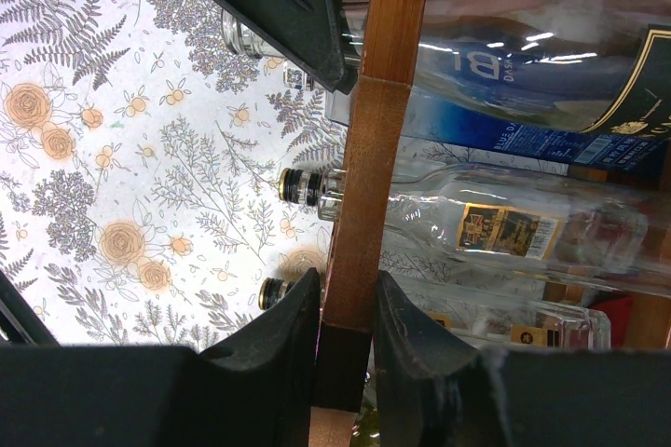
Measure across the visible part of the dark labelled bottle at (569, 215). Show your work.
Real size ~ 6.2 cm
Edge pixels: (559, 281), (576, 179)
Size in pixels = sqrt((576 - 559)**2 + (281 - 179)**2) = 103 px
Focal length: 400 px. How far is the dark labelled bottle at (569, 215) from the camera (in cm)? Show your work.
Depth = focal length * real size / size in pixels = 400 * 6.2 / 103 = 24.1 cm
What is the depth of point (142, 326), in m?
0.384
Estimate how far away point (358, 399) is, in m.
0.133
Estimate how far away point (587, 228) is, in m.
0.226
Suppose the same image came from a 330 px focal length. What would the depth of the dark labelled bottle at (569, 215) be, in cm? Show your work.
Depth = focal length * real size / size in pixels = 330 * 6.2 / 103 = 19.9 cm
